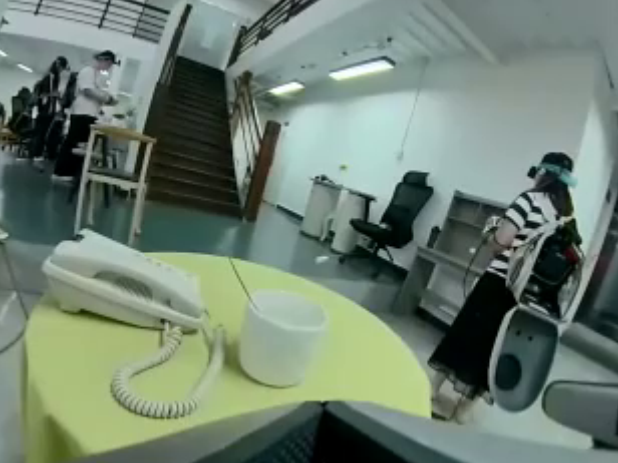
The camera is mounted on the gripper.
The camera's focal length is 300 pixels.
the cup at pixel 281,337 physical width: 9 centimeters
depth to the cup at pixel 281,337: 30 centimeters
